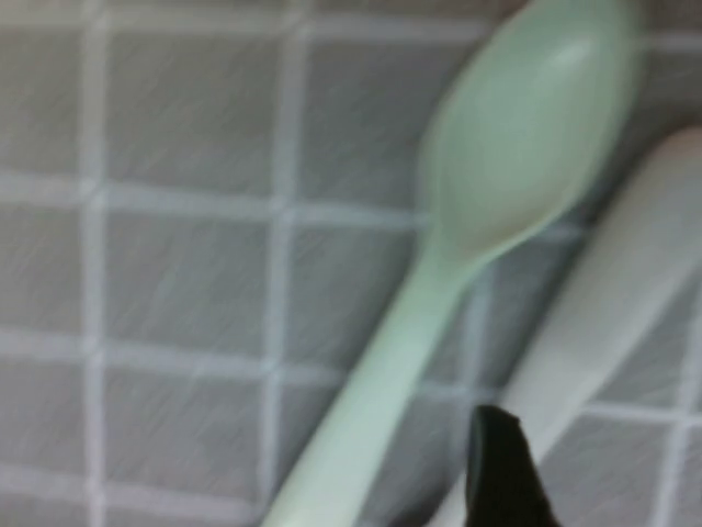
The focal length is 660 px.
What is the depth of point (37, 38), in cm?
17.5
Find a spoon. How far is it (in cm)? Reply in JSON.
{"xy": [642, 255], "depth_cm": 15.1}
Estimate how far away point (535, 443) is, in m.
0.16
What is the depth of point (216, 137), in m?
0.17
